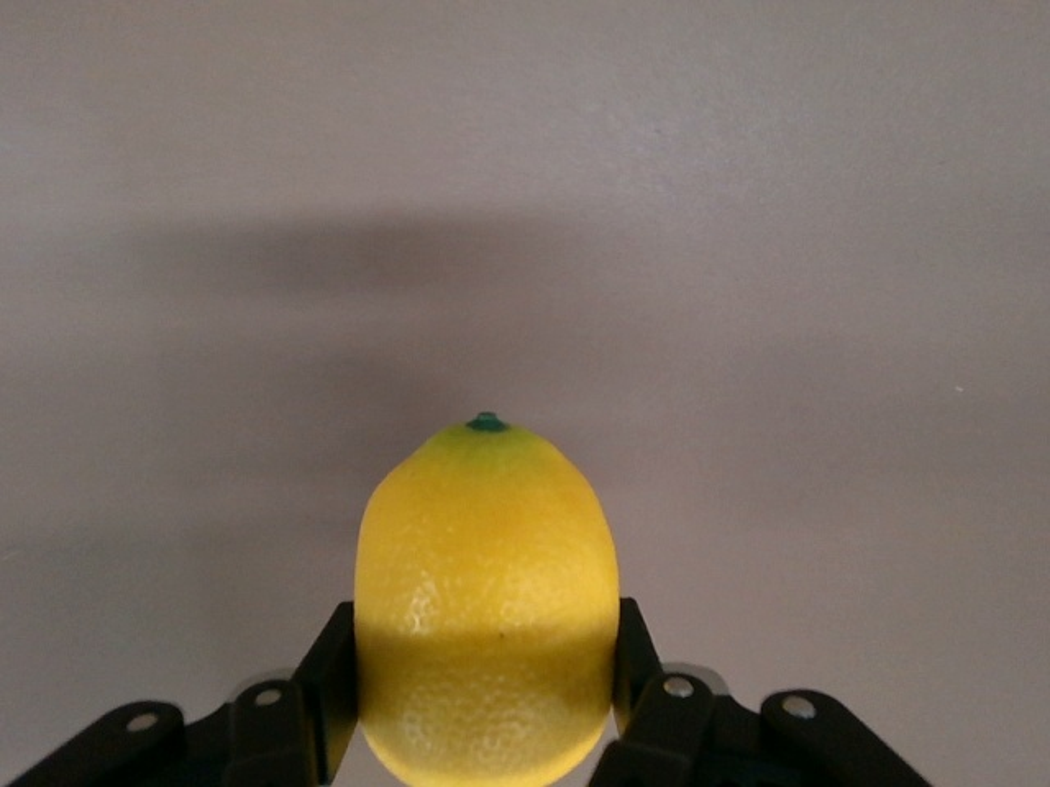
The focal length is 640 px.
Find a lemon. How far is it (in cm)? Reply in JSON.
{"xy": [486, 582], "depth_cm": 12.6}
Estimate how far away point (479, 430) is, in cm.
15.0
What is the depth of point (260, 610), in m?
0.308
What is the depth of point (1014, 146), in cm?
24.6
